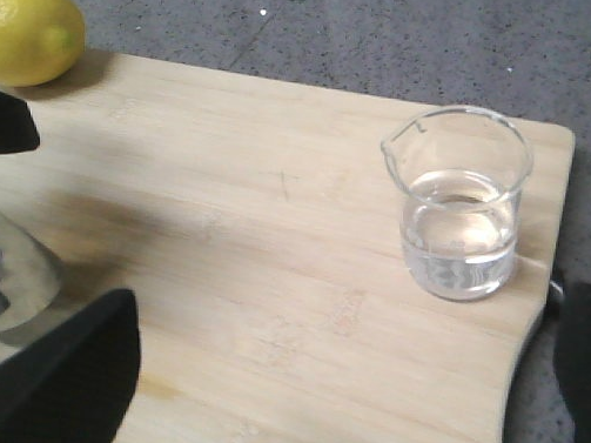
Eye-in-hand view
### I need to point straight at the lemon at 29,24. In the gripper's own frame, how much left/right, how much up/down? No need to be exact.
left: 17 centimeters and up: 4 centimeters

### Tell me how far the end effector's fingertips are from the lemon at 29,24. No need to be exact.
29 centimeters

